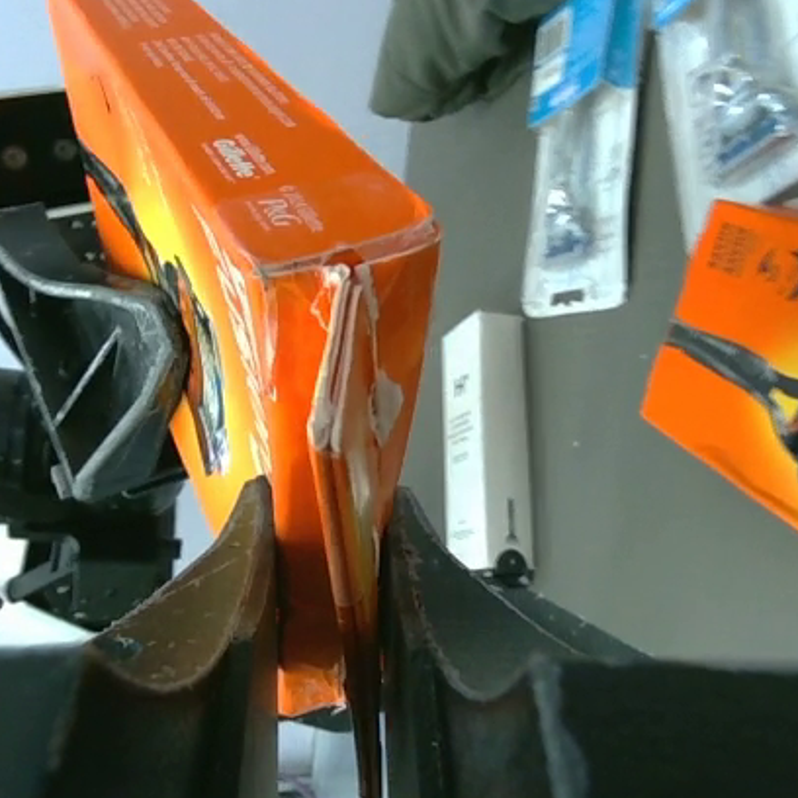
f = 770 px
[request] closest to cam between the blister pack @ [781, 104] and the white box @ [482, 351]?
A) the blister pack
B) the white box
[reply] A
